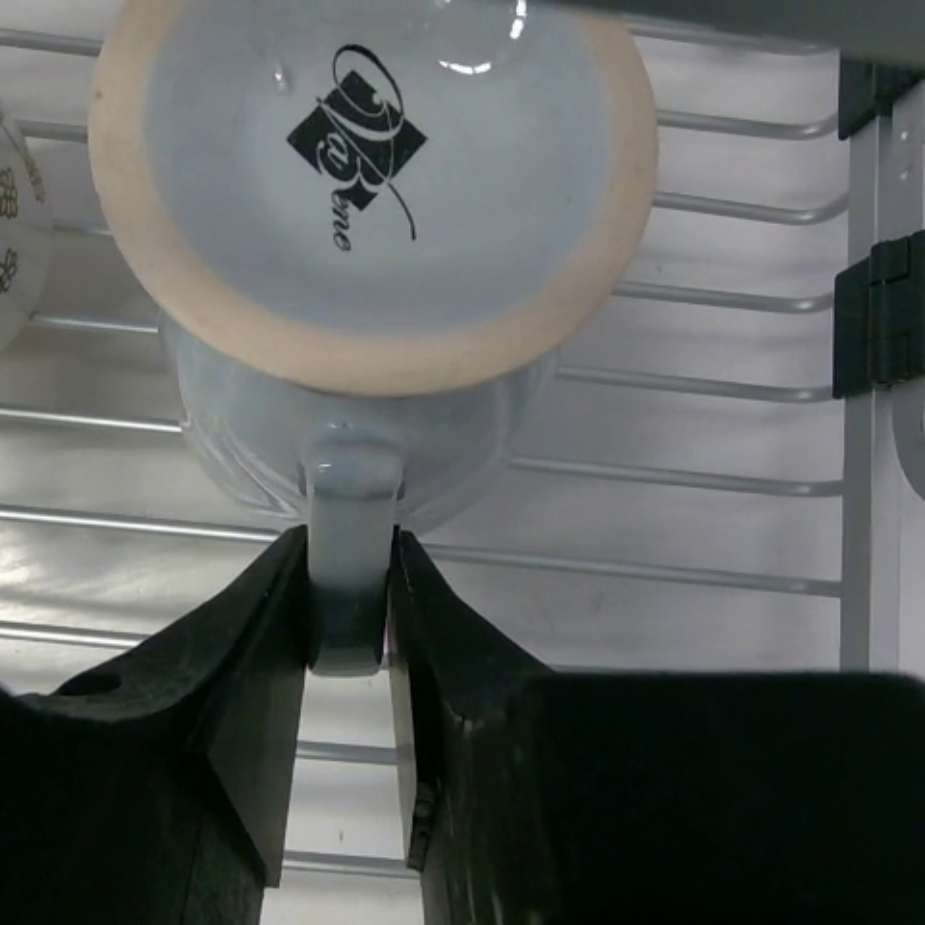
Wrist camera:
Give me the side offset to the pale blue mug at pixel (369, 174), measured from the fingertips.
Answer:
5 millimeters to the right
